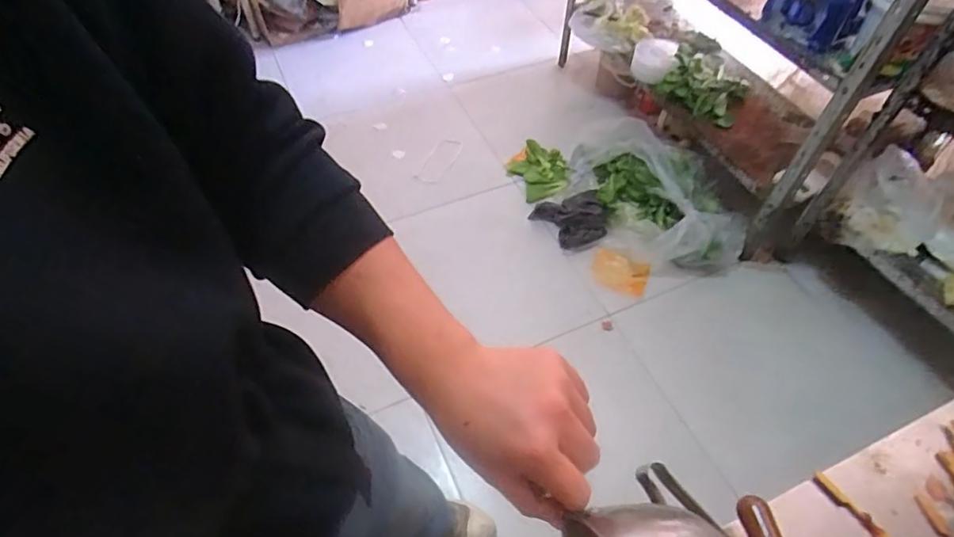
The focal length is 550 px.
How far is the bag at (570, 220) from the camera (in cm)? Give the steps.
Edges: (528, 219), (601, 201)
True size ≈ 24.0 cm
Size in pixels = √((601 − 528)² + (219 − 201)²) = 75 px
Depth = focal length × true size / size in pixels = 550 × 24.0 / 75 = 176.0 cm
